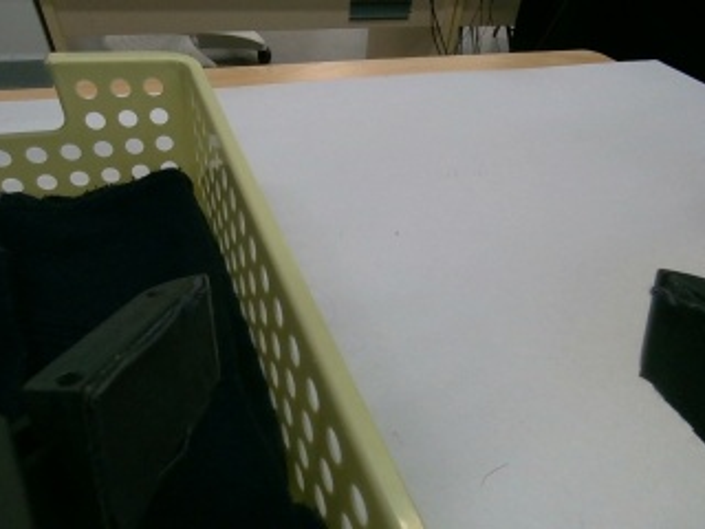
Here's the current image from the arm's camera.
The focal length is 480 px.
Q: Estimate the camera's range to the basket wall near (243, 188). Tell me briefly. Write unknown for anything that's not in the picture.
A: About 16.8 cm from the camera.
